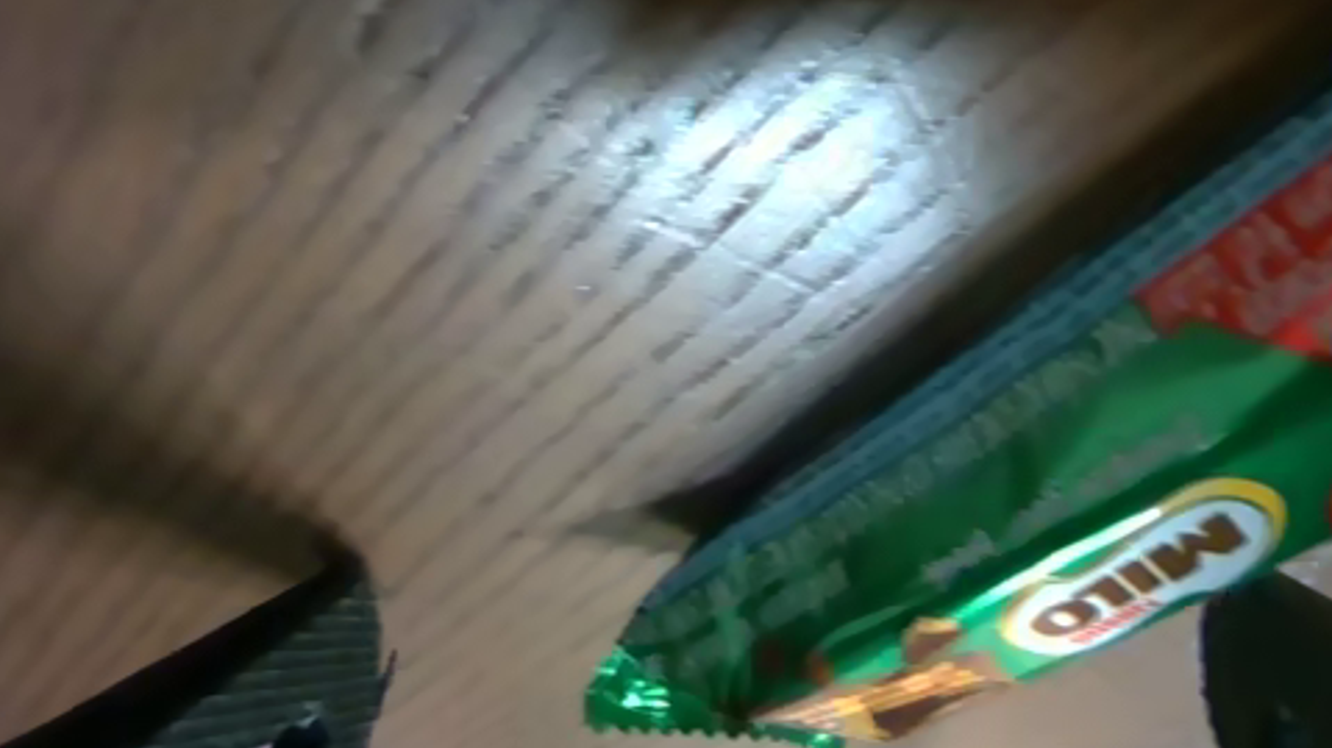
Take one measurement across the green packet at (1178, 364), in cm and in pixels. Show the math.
Physical span: about 2.7 cm
Edges: (1103, 255), (1304, 548)
Span in the image = sqrt((1304 - 1103)^2 + (548 - 255)^2) = 355 px
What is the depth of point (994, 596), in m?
0.072
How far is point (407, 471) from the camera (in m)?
0.083
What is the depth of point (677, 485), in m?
0.091
